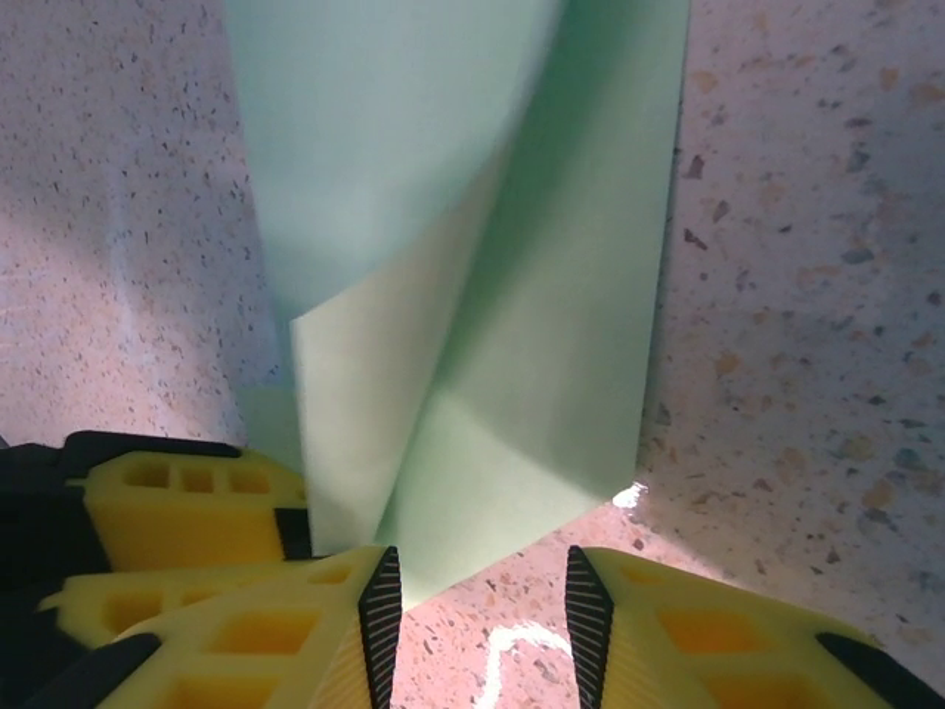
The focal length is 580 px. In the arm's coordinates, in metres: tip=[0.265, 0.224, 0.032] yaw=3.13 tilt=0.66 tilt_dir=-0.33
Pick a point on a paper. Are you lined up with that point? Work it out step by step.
Paper: at (526, 421)
Going straight down, the gripper lands at: (562, 508)
Error right in the image ≈ -0.008 m
Error up in the image ≈ 0.016 m
Image right, in the arm's axes = (cos(yaw), sin(yaw)) = (cos(3.13), sin(3.13)) = (-1.000, 0.012)
Image up, in the arm's axes = (-sin(yaw), cos(yaw)) = (-0.012, -1.000)
Move = error right * image right + error up * image up = -0.008 * (-1.000, 0.012) + 0.016 * (-0.012, -1.000) = (0.008, -0.016) m
Goal = tip + move = (0.265, 0.224) + (0.008, -0.016) = (0.273, 0.208) m
Distance to move = sqrt(0.008^2 + (-0.016)^2) = 0.018 m
Lined up (within 0.02 m)? 0.018 < 0.02, so yes
